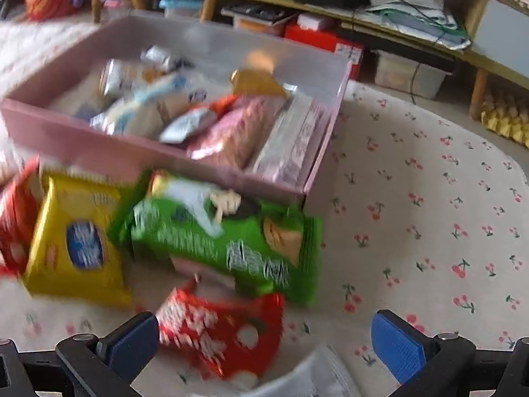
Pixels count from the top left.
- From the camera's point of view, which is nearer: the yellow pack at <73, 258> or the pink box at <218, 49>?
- The yellow pack is the nearer one.
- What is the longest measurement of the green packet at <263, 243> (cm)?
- It's 12.1 cm long.
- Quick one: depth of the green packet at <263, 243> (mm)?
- 196 mm from the camera.
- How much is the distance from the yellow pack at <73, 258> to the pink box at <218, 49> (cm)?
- approx 27.5 cm
